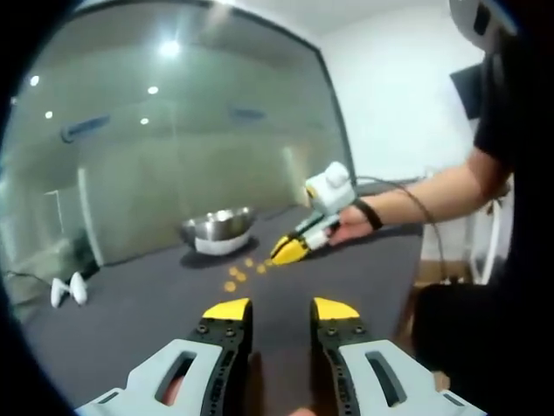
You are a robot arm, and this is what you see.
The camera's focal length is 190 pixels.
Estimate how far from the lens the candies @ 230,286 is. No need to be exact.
26 centimeters.
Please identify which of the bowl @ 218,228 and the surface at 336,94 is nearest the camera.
The bowl @ 218,228.
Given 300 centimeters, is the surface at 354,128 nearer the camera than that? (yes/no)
Yes.
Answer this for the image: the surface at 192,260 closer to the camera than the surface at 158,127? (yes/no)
Yes.
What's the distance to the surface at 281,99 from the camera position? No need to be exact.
103 centimeters.
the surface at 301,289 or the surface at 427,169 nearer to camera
The surface at 301,289.
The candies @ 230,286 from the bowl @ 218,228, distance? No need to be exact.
13 centimeters.
